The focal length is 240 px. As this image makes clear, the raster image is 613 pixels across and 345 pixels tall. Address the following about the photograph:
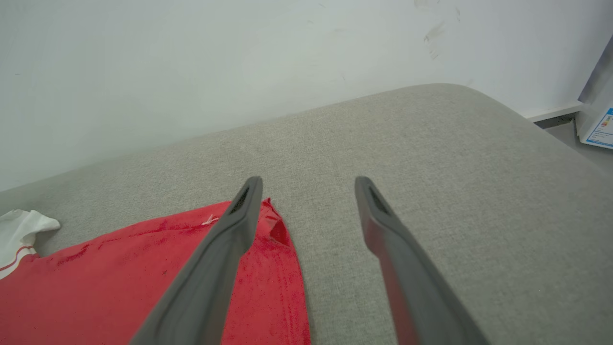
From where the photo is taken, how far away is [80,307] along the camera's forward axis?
7.53 inches

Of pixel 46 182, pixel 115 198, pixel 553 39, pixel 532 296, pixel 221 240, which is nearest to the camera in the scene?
pixel 221 240

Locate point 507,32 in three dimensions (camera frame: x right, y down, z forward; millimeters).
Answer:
(454, -309, 501)

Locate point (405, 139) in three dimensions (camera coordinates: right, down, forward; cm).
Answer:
(11.9, -3.7, 27.7)

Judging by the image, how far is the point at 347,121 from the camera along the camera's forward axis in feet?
1.09

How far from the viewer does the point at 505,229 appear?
18.0 centimetres

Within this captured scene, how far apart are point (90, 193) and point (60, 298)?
172 millimetres

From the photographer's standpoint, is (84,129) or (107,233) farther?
(84,129)

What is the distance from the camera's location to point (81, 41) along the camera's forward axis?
0.42 m

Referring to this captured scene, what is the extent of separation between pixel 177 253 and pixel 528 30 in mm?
793

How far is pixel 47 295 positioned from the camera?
0.673 ft

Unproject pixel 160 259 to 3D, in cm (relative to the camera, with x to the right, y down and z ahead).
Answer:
(-13.1, 8.1, 21.0)

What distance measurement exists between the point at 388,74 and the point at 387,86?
0.03 meters

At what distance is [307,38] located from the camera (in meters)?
0.47

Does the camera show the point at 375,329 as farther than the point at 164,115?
No

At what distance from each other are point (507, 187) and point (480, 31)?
1.552 ft

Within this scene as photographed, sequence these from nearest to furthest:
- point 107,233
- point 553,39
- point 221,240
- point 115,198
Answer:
1. point 221,240
2. point 107,233
3. point 115,198
4. point 553,39

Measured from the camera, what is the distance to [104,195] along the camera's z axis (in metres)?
0.31

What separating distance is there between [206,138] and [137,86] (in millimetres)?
240

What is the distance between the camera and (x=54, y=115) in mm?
501

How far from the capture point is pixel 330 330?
0.501 ft

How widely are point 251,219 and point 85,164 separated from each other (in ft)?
2.45

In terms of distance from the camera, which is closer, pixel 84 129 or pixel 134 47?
pixel 134 47
